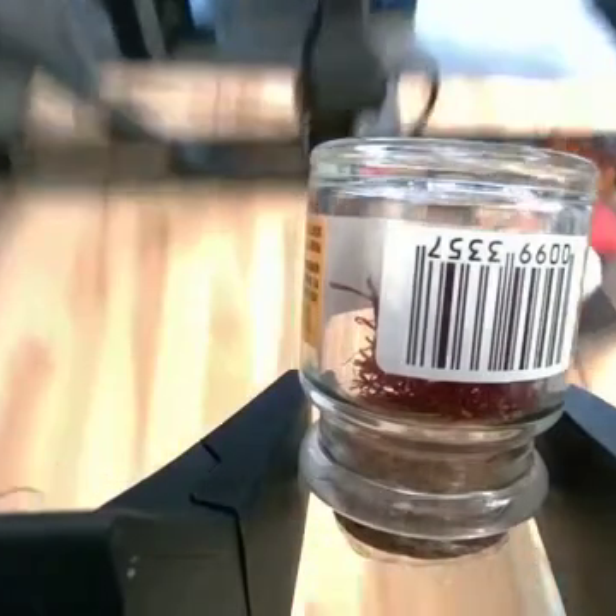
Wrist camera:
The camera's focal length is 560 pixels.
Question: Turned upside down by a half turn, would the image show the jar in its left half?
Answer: yes

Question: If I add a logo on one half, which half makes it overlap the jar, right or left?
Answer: right

